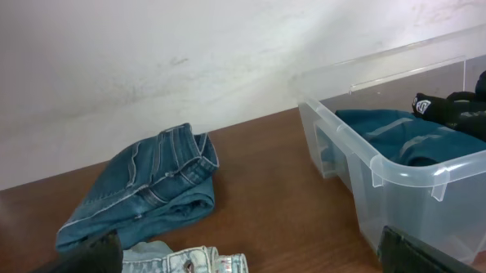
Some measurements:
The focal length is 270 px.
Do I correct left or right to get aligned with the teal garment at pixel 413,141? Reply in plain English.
For alignment with the teal garment at pixel 413,141, the direction of travel is right.
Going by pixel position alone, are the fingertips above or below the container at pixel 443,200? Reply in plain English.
The fingertips appear below the container at pixel 443,200 in the picture.
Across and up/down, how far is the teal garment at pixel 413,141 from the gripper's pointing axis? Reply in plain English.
Aligning the claw with the teal garment at pixel 413,141 in the tool frame takes 17.2 cm right and 4.5 cm down.
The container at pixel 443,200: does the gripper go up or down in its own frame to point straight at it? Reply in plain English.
In the gripper frame, pointing straight at the container at pixel 443,200 requires the gripper to move down.
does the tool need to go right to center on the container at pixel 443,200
Yes
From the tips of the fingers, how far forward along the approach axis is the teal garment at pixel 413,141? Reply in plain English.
Moving straight along its axis, the tool tip reaches the level of the teal garment at pixel 413,141 after 18.3 cm.
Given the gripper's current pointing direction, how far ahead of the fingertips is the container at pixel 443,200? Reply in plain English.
The container at pixel 443,200 lies ahead of the gripper tips, along the gripper axis, by 7.8 cm.
